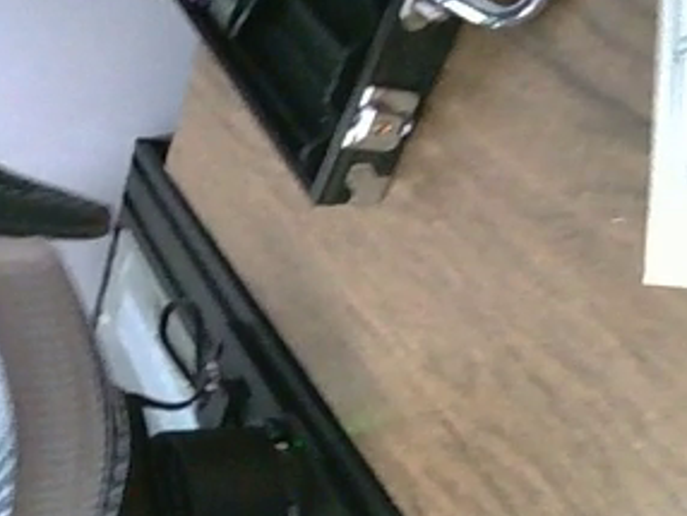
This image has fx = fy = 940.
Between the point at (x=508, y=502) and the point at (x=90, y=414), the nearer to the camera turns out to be the point at (x=90, y=414).
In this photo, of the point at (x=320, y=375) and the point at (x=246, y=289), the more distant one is the point at (x=246, y=289).
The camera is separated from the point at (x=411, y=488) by 38.1 centimeters.
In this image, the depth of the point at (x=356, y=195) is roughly 39.6 centimeters.
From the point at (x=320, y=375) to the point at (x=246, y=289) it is 8.9 centimeters.
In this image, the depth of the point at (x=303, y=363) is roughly 45.5 centimeters.
